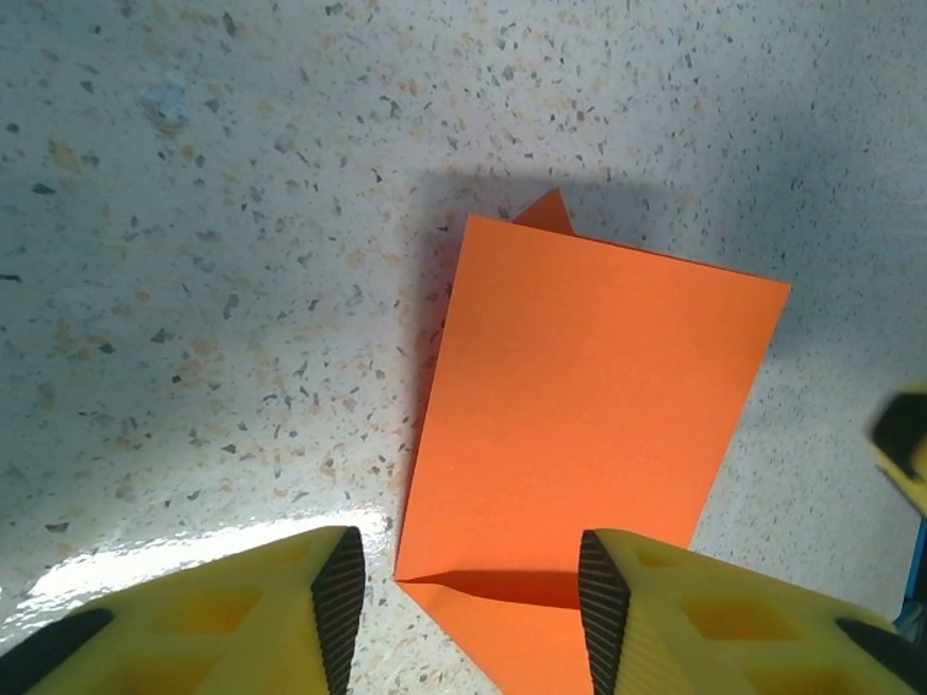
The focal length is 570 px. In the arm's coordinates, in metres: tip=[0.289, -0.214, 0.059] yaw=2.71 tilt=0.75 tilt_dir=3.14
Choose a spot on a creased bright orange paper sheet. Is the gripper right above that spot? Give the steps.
Creased bright orange paper sheet: pixel (600, 362)
Going straight down, the gripper lands at: (333, 464)
Error right in the picture ≈ 0.062 m
Error up in the picture ≈ 0.020 m
Picture right, in the arm's axes = (cos(yaw), sin(yaw)) = (cos(2.71), sin(2.71)) = (-0.908, 0.418)
Picture up, in the arm's axes = (-sin(yaw), cos(yaw)) = (-0.418, -0.908)
Move = error right × picture right + error up × picture up = 0.062 × (-0.908, 0.418) + 0.020 × (-0.418, -0.908) = (-0.065, 0.008) m
Goal = tip + move = (0.289, -0.214) + (-0.065, 0.008) = (0.224, -0.206) m
Length of the move = √((-0.065)² + 0.008²) = 0.065 m
Lined up (within 0.02 m)? 0.065 ≥ 0.02, so no
